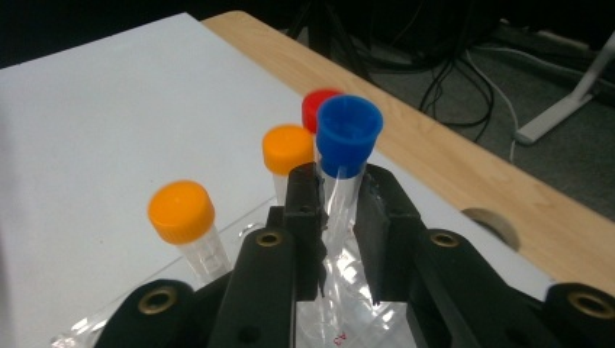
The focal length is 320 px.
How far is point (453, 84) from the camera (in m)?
1.430
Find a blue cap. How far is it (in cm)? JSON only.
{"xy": [348, 115], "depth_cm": 6.7}
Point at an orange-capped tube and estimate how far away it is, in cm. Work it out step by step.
Position in the image: (180, 209)
Edge pixels: (168, 243), (213, 220)
Size in pixels = √((213 − 168)² + (243 − 220)²) = 51 px
True size ≈ 1.7 cm
Distance = focal length × true size / size in pixels = 320 × 1.7 / 51 = 10.7 cm
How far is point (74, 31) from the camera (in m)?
0.801
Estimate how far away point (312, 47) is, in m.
1.526
